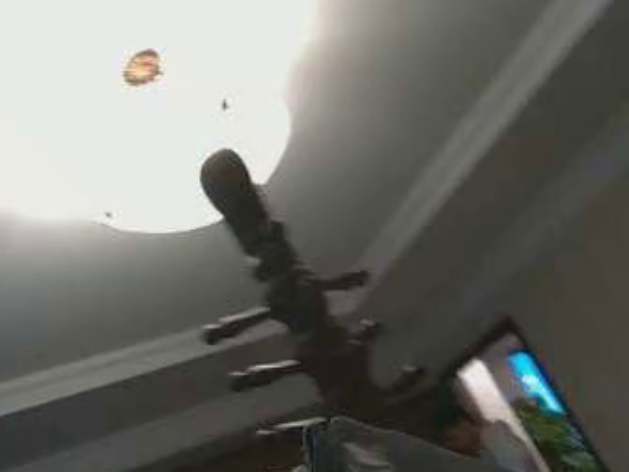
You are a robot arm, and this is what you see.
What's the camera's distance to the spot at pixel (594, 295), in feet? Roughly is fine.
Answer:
14ft
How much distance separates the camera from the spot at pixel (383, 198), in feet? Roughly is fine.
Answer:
12ft
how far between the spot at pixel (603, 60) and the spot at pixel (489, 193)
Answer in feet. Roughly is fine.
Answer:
3ft
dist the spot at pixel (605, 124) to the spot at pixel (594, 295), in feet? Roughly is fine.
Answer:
3ft
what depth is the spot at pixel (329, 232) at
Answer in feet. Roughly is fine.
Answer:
12ft
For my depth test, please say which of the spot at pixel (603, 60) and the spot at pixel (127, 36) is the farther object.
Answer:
the spot at pixel (603, 60)
